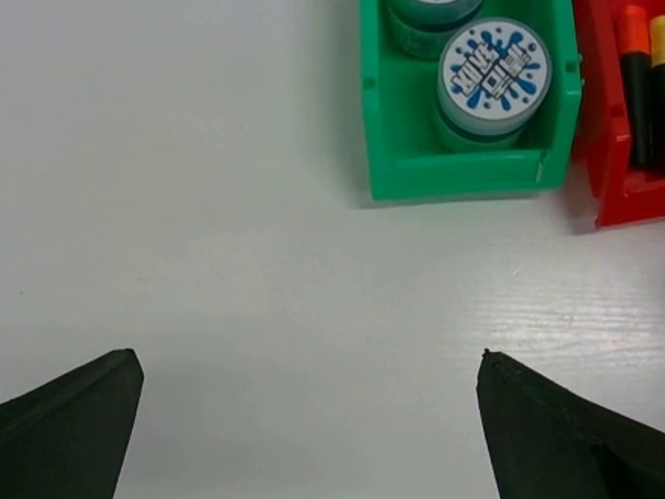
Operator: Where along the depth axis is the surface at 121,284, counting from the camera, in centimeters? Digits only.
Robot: 42.5
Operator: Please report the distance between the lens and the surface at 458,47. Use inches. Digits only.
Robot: 13.8
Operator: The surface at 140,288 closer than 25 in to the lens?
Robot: yep
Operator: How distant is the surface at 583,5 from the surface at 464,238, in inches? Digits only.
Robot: 6.1
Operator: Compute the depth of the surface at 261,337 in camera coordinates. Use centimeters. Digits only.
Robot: 40.8
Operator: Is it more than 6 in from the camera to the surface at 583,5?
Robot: yep
